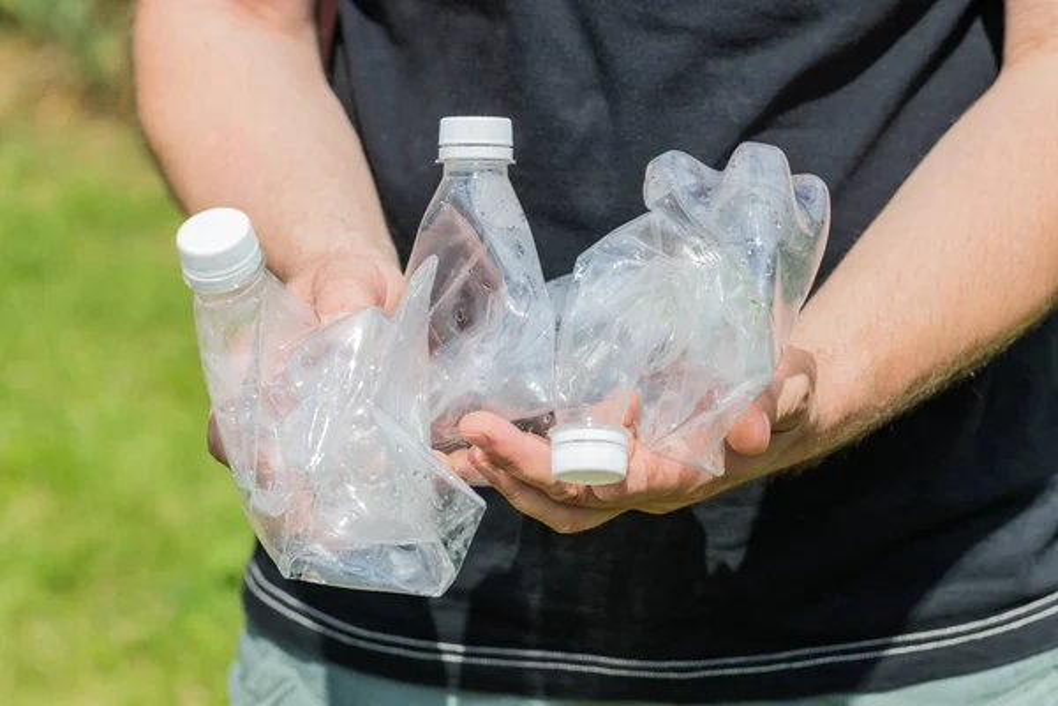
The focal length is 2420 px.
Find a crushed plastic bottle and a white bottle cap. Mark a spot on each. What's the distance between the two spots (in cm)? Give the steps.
Crushed plastic bottle: pixel (327, 424), depth ≈ 99.0 cm
White bottle cap: pixel (219, 249), depth ≈ 97.3 cm
Difference in the image plane ≈ 8.2 cm
Depth difference = 99.0 − 97.3 = 1.7 cm
Total distance = √(difference in the image plane² + depth difference²) = √(8.2² + 1.7²) = 8.4 cm
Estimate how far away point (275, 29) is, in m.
1.226
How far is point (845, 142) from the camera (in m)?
1.148
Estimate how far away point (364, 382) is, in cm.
99.6
